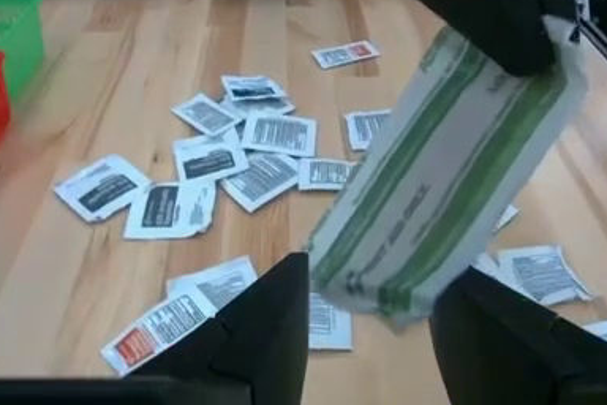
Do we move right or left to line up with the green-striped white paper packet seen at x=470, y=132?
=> right
